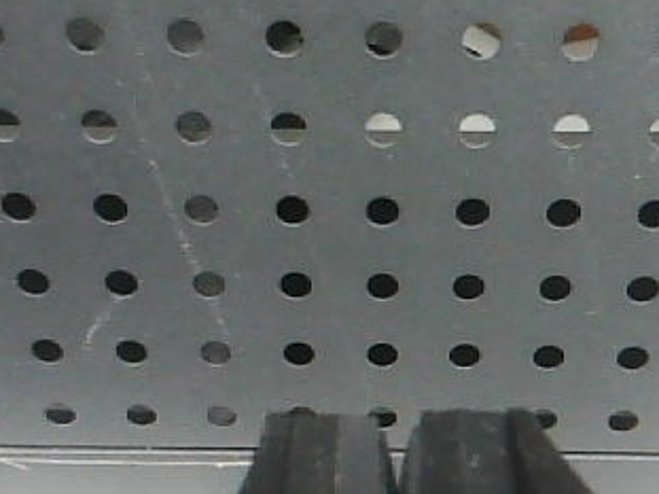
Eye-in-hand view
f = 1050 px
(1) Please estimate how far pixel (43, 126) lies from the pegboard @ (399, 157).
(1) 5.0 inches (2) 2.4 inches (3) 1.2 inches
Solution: (2) 2.4 inches
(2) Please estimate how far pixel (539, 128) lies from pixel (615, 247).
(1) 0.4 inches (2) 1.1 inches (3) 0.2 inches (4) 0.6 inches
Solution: (2) 1.1 inches
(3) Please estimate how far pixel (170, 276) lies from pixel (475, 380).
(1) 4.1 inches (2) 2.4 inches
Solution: (2) 2.4 inches
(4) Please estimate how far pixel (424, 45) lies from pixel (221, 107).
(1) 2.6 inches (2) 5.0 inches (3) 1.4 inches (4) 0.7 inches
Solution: (3) 1.4 inches
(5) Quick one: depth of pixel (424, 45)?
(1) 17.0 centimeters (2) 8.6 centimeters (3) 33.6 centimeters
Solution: (1) 17.0 centimeters
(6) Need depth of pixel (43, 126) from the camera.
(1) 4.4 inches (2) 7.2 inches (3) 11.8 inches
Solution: (2) 7.2 inches
